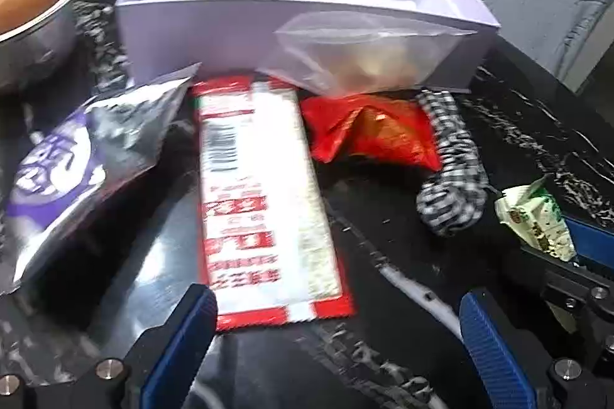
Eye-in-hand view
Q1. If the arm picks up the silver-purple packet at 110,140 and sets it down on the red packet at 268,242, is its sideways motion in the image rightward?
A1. Yes

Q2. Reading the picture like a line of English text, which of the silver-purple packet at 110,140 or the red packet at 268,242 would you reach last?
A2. The red packet

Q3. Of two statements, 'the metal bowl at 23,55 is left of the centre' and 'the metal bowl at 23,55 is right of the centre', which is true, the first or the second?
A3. The first

